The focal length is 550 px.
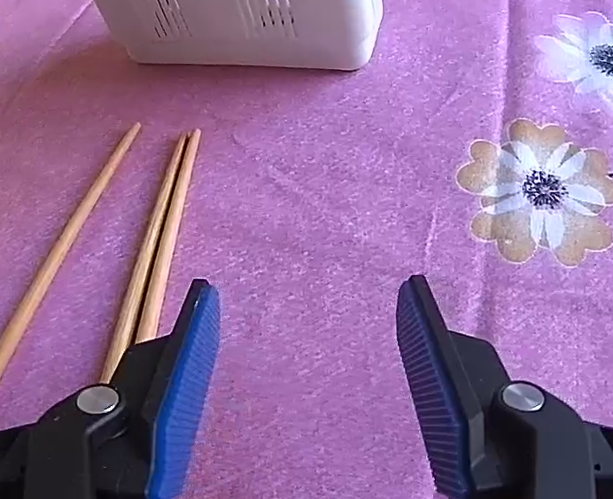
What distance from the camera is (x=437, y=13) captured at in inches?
9.65

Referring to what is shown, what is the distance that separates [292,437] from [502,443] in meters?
0.095

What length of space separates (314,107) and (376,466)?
5.77 inches

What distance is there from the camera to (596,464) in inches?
2.80

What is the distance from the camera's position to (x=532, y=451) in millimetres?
70

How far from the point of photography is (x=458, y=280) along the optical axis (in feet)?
0.579

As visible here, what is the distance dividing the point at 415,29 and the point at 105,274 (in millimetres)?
178

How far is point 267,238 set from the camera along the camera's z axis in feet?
0.652

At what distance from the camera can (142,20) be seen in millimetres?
233

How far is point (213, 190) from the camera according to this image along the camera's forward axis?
0.215 m

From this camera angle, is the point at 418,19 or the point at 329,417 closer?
the point at 329,417

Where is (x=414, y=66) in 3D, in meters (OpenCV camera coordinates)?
(0.048, -0.080, 0.230)

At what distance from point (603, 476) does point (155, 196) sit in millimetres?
193

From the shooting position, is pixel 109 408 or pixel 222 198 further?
pixel 222 198

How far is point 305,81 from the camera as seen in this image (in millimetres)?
237

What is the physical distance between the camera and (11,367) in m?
0.189

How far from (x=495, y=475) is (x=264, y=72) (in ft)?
0.702

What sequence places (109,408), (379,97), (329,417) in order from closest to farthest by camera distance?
(109,408) → (329,417) → (379,97)

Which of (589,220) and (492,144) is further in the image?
(492,144)

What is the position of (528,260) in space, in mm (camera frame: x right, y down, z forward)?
(75, 5, 174)

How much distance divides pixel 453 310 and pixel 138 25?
0.630 ft

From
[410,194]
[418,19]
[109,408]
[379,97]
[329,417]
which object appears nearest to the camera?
[109,408]

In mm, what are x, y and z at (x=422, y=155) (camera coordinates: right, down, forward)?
(45, -35, 204)
